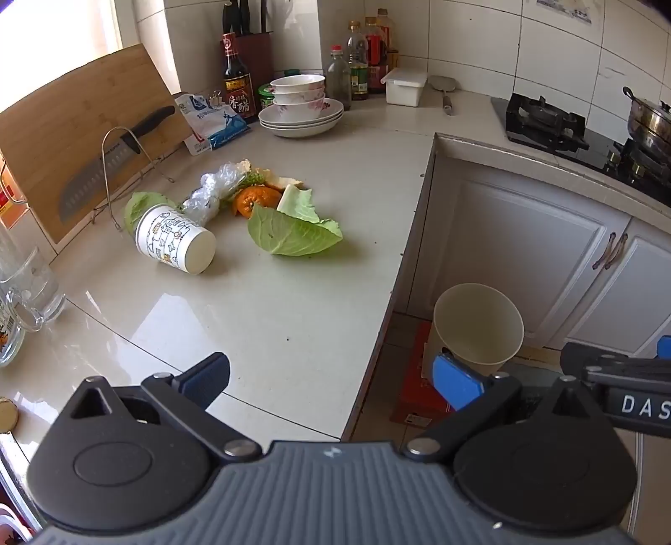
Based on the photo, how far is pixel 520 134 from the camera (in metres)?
0.607

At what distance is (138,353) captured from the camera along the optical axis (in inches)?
10.71

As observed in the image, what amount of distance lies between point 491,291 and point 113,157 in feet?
2.931

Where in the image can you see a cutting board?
(76,138)

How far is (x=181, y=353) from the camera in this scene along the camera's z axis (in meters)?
0.273

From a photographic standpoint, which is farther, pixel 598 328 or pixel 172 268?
pixel 598 328

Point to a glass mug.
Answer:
(25, 289)

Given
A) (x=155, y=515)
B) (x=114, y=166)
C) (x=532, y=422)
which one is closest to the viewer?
(x=155, y=515)

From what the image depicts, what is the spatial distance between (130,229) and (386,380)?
0.972m

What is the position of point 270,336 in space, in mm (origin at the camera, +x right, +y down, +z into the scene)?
(-57, 51, 284)

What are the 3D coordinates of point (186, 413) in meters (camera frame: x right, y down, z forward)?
(-0.039, 0.035, 0.072)

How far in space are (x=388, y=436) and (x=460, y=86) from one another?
127.1 cm

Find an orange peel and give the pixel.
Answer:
(256, 201)

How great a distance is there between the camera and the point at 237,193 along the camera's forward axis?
16.17 inches

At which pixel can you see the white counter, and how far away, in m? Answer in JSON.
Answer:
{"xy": [294, 327], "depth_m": 0.289}

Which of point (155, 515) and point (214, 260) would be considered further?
point (214, 260)

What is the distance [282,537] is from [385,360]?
115.8 centimetres

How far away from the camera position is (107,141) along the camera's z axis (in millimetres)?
381

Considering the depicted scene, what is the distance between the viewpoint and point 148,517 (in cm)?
3.5

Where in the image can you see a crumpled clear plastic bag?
(212,191)

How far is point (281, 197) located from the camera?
38.2 centimetres

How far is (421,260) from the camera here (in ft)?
3.146

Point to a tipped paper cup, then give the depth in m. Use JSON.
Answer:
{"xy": [175, 239], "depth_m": 0.307}
